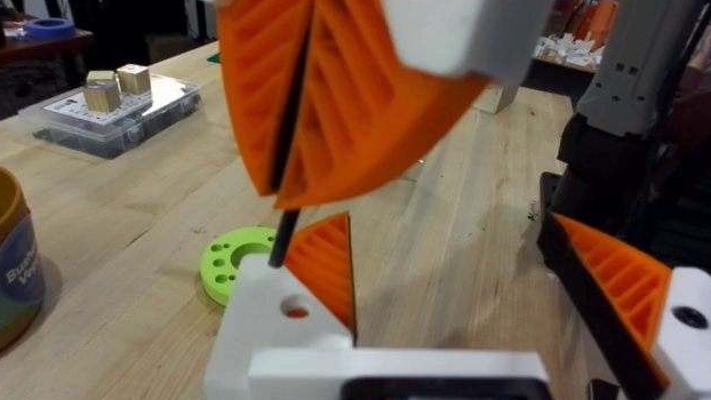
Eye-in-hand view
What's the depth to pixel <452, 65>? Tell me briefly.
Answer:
Looking through the camera, pixel <452, 65> is about 7.7 cm away.
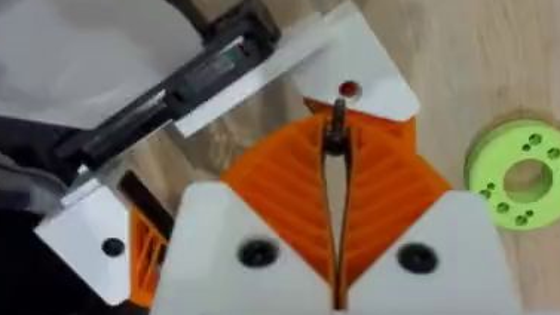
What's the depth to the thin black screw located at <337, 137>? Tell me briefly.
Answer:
Looking through the camera, the thin black screw located at <337, 137> is about 18.1 cm away.
